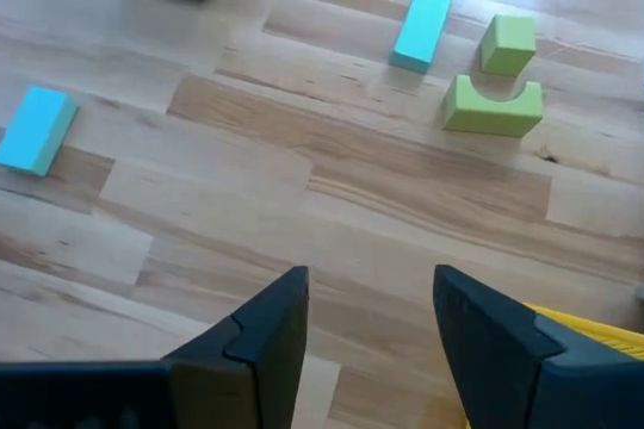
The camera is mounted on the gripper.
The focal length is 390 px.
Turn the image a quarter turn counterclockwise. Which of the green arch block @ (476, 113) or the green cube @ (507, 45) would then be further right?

the green arch block

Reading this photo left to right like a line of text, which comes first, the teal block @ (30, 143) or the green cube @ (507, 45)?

the teal block

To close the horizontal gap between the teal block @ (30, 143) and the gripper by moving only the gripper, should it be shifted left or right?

left

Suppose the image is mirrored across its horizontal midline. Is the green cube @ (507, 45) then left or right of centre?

right

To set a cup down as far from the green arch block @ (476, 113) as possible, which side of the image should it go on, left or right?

left

